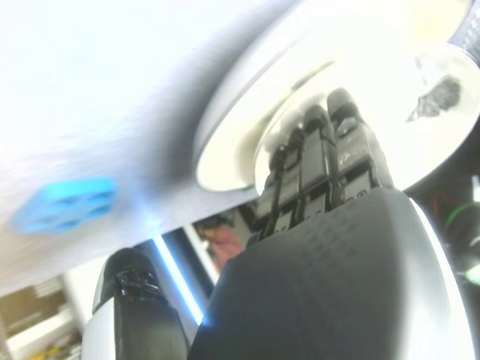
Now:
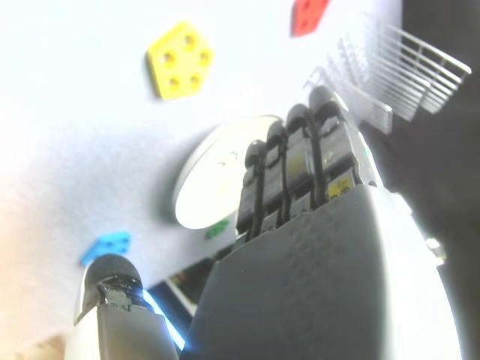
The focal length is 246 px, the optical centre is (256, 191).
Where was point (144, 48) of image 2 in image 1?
out of view
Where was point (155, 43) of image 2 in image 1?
out of view
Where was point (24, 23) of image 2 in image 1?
out of view
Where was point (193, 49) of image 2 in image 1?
out of view
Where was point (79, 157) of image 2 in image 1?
out of view
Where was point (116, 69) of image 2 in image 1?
out of view
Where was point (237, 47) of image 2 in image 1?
out of view
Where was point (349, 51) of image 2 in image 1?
out of view
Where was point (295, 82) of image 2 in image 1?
out of view
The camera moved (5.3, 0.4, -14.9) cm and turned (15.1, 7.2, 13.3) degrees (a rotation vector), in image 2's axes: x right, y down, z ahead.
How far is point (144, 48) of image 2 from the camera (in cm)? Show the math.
Match in image 1: out of view, so can't triangulate
Depth by eye ≈ 16.4 cm
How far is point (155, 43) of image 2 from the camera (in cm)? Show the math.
Match in image 1: out of view, so can't triangulate
Depth by eye ≈ 16.5 cm
